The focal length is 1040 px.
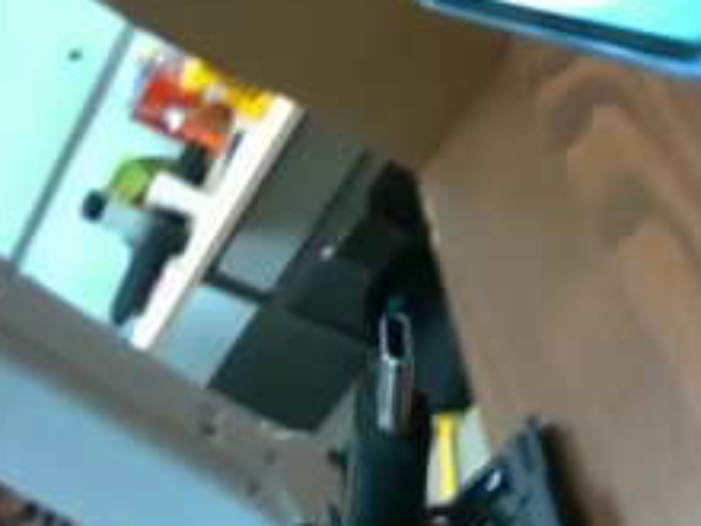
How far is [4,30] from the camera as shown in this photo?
86.27 inches

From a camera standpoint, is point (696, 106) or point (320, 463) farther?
point (696, 106)

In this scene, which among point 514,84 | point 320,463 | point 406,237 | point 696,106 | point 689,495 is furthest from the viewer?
point 406,237

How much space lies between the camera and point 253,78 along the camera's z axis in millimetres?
893

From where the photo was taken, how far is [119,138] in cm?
234.3

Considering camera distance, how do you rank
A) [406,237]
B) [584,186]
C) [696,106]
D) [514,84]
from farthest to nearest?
[406,237] → [514,84] → [584,186] → [696,106]

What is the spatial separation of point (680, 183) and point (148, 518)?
0.347m

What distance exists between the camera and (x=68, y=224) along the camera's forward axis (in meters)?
2.405

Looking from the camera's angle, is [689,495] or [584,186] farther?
[584,186]

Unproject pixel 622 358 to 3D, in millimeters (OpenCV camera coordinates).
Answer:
(145, 50, 548)

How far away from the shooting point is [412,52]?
0.880 metres

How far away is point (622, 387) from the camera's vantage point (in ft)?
1.765

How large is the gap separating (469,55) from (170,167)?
5.093 ft

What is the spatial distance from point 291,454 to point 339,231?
2.154 m

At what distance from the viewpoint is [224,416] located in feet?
1.256

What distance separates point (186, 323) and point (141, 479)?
229.4cm

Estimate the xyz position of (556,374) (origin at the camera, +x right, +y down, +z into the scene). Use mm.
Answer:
(120, 64, 604)

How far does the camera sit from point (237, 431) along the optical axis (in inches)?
15.00

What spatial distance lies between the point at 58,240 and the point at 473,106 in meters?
1.719

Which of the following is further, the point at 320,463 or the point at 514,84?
the point at 514,84

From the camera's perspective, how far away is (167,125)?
2.295 m

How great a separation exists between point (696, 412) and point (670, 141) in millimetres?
178

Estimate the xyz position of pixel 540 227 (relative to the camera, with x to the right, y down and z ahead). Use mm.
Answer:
(127, -24, 688)
